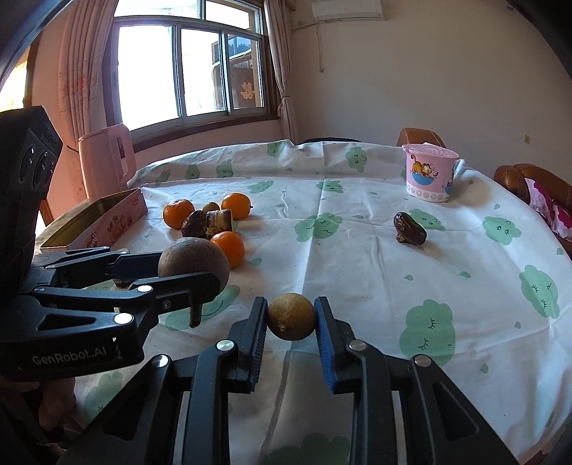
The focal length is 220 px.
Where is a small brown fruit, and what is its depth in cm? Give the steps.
Location: (291, 317)
Opposite edges: (289, 292), (293, 341)
Span in pixels = sqrt((293 - 289)^2 + (341 - 292)^2) = 49 px
True span: about 2.5 cm
Distance from the camera = focal length * true span / span in pixels = 220 * 2.5 / 49 = 11.2 cm
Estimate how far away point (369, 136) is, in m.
2.14
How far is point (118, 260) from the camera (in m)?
0.12
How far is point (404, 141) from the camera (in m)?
1.17
